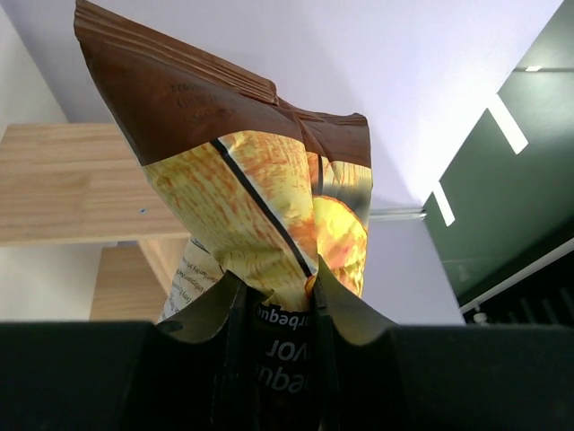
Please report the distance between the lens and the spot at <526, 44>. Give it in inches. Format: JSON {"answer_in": 26.7}
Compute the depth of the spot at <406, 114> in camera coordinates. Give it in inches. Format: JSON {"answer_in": 31.3}
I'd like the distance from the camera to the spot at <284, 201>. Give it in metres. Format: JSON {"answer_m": 0.109}
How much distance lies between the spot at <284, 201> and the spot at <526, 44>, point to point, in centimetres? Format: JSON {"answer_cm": 81.0}
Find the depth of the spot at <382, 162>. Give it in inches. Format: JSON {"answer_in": 36.6}
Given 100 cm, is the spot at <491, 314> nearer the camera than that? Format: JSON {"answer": false}
